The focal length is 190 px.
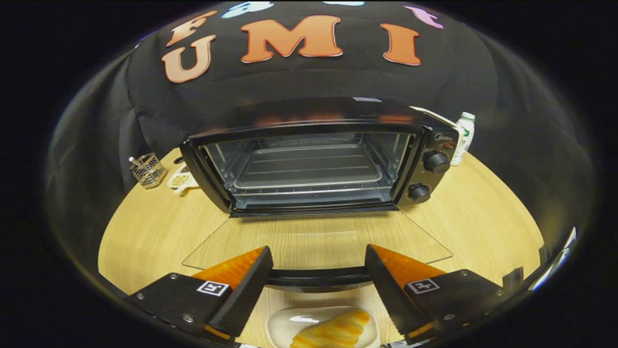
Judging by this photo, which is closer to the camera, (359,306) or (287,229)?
(359,306)

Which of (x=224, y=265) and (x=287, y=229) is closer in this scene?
(x=224, y=265)

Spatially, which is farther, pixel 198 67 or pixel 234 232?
pixel 198 67

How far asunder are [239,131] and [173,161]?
0.55 m

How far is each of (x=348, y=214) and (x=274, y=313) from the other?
220 millimetres

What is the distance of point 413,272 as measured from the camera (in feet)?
0.28

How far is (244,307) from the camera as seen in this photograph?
7.4cm

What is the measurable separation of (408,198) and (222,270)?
275mm

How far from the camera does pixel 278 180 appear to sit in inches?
12.00

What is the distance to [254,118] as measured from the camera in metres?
0.23

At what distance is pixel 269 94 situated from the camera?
0.65m

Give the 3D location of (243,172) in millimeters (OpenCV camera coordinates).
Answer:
(-117, -4, 327)

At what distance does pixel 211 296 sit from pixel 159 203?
463 millimetres

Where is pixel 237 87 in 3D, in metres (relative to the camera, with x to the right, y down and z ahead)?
(-0.277, -0.383, 0.621)

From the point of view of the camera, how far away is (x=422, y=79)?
558mm

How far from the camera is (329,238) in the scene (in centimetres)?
27.6

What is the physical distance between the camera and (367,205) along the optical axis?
0.29m

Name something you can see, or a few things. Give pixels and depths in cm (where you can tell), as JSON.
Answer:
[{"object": "croissant", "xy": [330, 333]}, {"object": "white bottle", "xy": [467, 136]}, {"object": "white dish", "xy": [179, 181], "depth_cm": 41.9}, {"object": "small wire basket", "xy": [147, 169]}, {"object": "small white plate", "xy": [279, 325], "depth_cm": 15.9}, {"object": "black toaster oven", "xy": [320, 163], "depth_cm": 34.1}]
